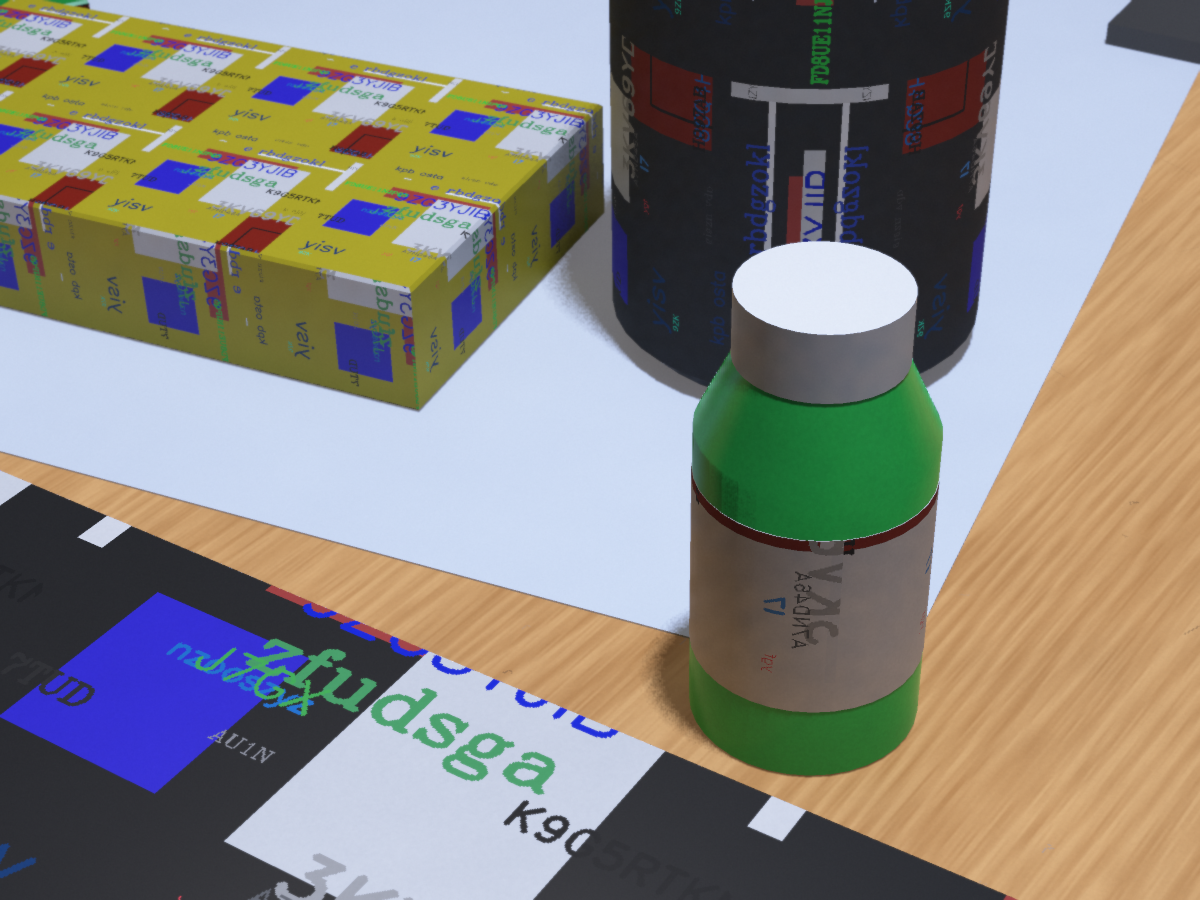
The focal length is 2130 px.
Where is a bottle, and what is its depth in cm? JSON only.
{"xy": [813, 514], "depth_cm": 34.7}
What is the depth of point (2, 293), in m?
0.514
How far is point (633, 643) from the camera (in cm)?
41.1
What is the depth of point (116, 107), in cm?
53.6
